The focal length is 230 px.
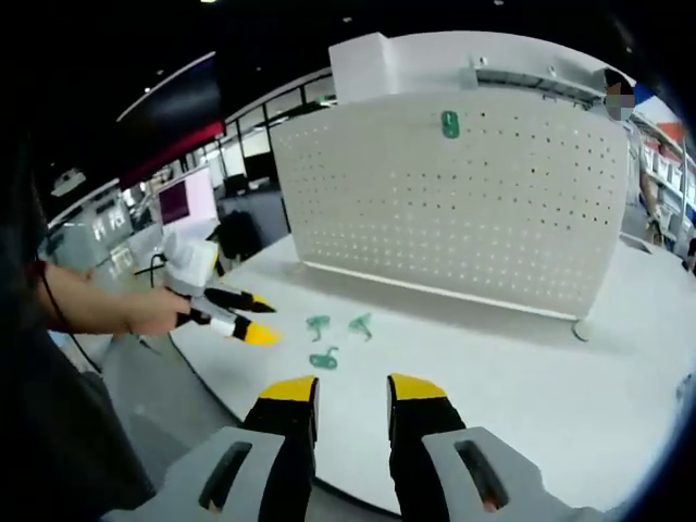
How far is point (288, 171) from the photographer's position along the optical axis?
1.592 ft

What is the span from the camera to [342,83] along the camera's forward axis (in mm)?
2154

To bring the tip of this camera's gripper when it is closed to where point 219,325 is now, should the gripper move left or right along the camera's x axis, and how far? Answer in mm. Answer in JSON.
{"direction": "left", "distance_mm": 180}

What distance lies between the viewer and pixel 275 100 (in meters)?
3.388

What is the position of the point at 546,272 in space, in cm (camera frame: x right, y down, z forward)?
(33.5, 0.5, 29.3)

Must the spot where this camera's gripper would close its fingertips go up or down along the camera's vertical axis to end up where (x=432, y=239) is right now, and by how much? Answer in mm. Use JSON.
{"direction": "up", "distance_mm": 108}

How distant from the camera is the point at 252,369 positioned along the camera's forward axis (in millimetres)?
330

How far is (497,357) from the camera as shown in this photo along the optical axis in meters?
0.282

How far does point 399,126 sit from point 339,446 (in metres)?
0.461

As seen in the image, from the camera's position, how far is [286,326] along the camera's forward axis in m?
0.415

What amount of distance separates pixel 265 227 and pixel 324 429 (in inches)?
98.60

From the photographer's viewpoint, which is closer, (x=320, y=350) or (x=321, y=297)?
(x=320, y=350)

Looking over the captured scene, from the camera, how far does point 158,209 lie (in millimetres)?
731

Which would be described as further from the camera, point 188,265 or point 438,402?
point 188,265

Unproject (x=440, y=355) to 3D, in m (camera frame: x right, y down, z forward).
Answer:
(0.134, 0.129, 0.312)

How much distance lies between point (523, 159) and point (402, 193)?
8.49 inches

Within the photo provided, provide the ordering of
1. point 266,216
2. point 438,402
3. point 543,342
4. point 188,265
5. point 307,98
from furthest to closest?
1. point 307,98
2. point 266,216
3. point 543,342
4. point 188,265
5. point 438,402

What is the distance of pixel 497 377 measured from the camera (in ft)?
0.827

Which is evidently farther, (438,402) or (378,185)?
(378,185)

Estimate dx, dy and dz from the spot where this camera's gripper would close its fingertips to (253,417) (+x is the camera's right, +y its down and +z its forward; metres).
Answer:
(-0.045, -0.005, -0.065)

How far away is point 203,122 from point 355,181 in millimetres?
581

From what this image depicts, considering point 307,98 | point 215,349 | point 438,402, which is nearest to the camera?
point 438,402

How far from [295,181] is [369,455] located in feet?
1.734

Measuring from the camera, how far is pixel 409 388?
0.087 metres

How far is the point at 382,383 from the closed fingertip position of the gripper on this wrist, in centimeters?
19.4

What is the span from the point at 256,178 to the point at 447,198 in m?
2.876

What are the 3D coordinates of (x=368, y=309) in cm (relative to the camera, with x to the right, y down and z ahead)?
(3.0, 7.5, 43.0)
